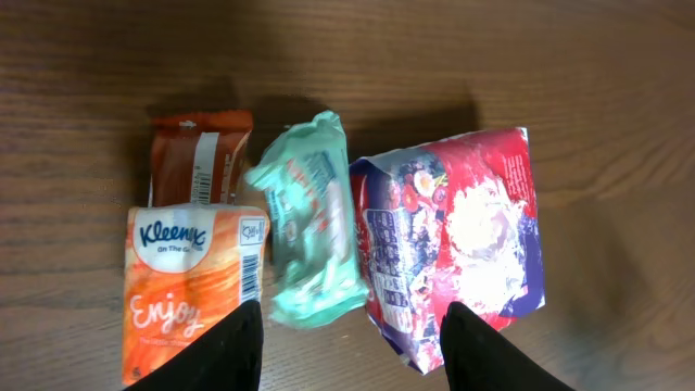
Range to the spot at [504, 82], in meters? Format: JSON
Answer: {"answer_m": 0.304}
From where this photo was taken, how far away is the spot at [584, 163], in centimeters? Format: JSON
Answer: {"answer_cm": 35.9}
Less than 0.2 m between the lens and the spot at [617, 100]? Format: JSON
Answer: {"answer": false}
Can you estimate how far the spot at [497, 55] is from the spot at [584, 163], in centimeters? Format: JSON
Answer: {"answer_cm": 15.5}
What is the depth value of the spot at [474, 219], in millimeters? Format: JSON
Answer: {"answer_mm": 212}
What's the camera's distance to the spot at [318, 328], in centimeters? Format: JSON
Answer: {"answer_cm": 23.7}
